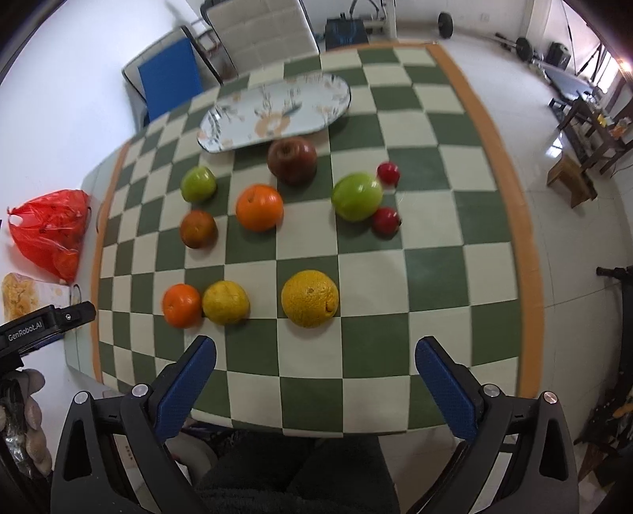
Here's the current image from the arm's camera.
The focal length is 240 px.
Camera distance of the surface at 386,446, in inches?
roughly 32.2in

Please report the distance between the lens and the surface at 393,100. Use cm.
roughly 31.9cm

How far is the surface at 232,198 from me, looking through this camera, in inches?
roughly 13.8in

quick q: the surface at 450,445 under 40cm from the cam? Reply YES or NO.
NO

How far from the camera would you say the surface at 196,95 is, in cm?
roughly 75.9cm

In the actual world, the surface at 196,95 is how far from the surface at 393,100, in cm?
roughly 90.1cm

